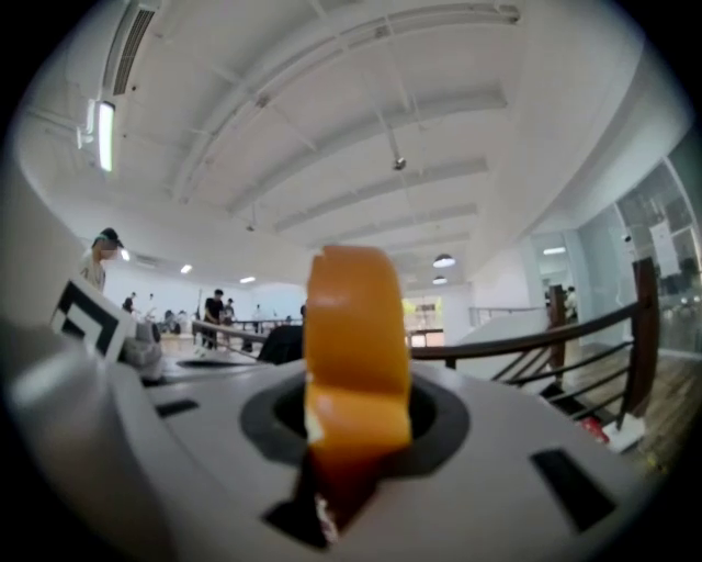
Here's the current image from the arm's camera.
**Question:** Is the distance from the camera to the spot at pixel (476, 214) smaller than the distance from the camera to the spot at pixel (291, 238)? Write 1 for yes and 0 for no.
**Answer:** 1

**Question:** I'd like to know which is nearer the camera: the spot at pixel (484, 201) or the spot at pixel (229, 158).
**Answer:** spot at pixel (229, 158)

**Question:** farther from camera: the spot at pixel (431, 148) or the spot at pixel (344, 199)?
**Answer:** spot at pixel (344, 199)

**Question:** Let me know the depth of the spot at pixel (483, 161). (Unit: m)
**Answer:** 2.22

